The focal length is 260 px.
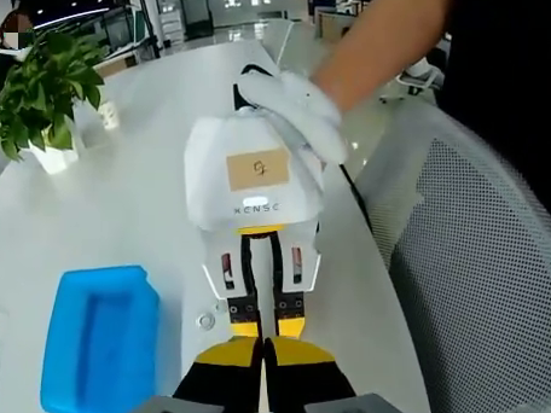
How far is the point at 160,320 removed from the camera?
0.755 feet

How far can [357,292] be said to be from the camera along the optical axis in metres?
0.245

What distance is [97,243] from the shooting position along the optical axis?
1.008 feet

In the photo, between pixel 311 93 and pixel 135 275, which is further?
pixel 135 275

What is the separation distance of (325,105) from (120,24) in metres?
6.531

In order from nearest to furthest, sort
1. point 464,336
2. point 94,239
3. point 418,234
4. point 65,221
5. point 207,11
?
point 464,336, point 418,234, point 94,239, point 65,221, point 207,11

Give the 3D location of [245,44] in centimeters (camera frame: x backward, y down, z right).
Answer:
(-125.9, -94.6, -15.8)

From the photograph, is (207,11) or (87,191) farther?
(207,11)

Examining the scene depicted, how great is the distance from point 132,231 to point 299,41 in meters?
4.931

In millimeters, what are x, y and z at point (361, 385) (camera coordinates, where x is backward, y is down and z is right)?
(-177, 158, 80)

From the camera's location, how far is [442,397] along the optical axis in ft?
0.521

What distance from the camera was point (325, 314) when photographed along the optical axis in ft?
0.759

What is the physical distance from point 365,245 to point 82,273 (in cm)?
32.5

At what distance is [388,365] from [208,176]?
0.225m

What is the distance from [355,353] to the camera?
7.89 inches

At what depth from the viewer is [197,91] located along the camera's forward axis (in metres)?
0.692

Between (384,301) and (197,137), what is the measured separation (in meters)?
0.233

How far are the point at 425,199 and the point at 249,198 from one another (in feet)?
0.779

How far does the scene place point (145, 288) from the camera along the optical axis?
0.711 ft

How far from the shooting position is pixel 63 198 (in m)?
0.392

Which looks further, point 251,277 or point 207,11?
point 207,11

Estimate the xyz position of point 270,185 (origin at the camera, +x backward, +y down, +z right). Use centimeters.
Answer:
(-10.4, -0.9, -0.2)

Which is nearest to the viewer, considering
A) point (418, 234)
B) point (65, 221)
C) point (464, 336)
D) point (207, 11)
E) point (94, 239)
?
point (464, 336)
